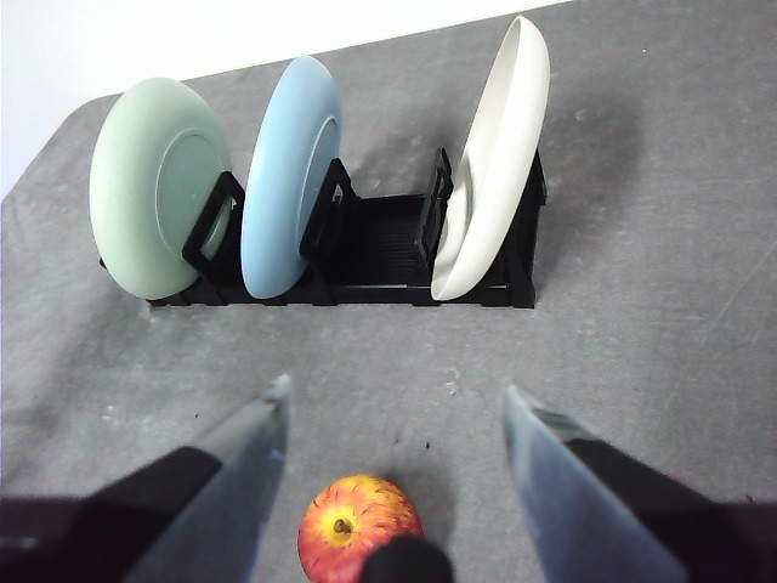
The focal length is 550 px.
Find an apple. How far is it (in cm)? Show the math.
Position in the image: (355, 528)
Opposite edges: (301, 563), (401, 491)
Apparent size = √((401 - 301)² + (563 - 491)²) = 123 px
True size ≈ 6.9 cm
Depth = focal length × true size / apparent size = 550 × 6.9 / 123 = 30.9 cm
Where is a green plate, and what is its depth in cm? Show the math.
Position in the image: (152, 182)
Opposite edges: (123, 288), (184, 85)
Apparent size = √((184 - 123)² + (288 - 85)²) = 212 px
True size ≈ 17.9 cm
Depth = focal length × true size / apparent size = 550 × 17.9 / 212 = 46.4 cm
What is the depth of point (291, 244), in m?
0.408
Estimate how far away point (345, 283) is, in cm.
47.8
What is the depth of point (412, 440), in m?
0.396
